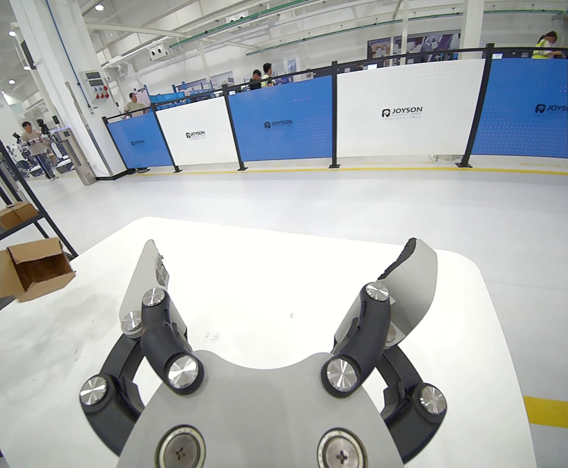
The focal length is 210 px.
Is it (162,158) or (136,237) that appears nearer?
(136,237)

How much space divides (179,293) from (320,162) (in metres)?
2.79

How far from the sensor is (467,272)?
1.169 ft

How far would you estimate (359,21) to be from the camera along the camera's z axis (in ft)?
10.65

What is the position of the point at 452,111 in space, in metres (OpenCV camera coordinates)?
(1.892, -1.209, 1.914)

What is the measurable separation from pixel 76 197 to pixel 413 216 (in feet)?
15.73

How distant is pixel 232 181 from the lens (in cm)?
289.6

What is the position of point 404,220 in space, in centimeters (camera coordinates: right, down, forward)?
(106.6, -9.0, 156.4)

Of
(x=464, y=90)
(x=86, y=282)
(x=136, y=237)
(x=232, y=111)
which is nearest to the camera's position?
(x=86, y=282)

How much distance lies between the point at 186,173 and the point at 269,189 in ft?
6.20

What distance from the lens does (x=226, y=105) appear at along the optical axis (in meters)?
2.87

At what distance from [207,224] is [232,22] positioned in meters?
5.17

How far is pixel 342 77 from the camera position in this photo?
216.6 centimetres

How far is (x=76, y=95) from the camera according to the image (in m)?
3.34

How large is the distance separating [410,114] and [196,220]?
2502 mm

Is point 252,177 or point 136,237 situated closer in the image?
point 136,237

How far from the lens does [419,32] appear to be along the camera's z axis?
2.90 m

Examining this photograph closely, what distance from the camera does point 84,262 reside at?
0.64 meters

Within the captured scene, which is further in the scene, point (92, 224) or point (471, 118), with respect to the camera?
point (92, 224)

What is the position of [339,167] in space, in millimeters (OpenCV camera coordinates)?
(937, -820, 2654)

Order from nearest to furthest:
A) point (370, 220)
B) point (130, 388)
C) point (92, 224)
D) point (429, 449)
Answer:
point (130, 388)
point (429, 449)
point (370, 220)
point (92, 224)

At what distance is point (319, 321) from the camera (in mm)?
347

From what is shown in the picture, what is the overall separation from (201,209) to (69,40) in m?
3.67
